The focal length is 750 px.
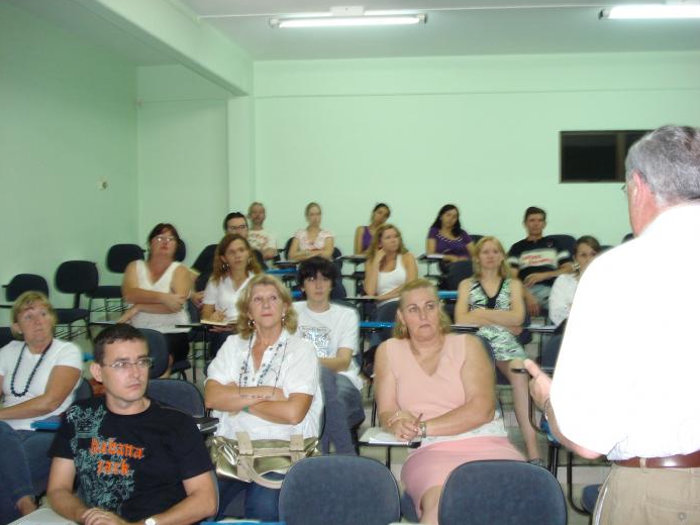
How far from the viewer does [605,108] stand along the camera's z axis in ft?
29.2

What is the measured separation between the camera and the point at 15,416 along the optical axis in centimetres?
335

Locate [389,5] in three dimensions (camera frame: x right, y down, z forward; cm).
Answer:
(36, -233, 678)

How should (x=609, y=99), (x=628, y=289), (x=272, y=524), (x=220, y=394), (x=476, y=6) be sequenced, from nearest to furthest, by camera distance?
(x=628, y=289) < (x=272, y=524) < (x=220, y=394) < (x=476, y=6) < (x=609, y=99)

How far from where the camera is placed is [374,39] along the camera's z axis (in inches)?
321

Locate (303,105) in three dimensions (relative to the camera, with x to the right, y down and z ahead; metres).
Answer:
(-0.58, -1.95, 9.28)

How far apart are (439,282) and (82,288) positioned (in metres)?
3.60

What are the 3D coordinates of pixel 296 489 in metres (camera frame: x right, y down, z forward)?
(-0.17, 0.72, 2.39)

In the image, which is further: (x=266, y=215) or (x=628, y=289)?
(x=266, y=215)

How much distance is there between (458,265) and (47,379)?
13.2 ft

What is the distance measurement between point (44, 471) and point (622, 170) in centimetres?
751

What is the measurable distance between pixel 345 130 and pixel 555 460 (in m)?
6.42

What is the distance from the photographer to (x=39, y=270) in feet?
24.6

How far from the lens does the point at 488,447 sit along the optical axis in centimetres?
287

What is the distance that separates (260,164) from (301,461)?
7.33 metres

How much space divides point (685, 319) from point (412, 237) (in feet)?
26.1

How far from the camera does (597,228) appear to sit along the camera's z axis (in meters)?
8.99

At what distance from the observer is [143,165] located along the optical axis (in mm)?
9778

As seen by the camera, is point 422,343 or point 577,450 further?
point 422,343

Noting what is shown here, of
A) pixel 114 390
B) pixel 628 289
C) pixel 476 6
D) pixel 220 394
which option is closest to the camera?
pixel 628 289

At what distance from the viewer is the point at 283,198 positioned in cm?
938

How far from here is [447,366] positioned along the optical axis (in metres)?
3.06

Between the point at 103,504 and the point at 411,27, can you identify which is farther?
the point at 411,27
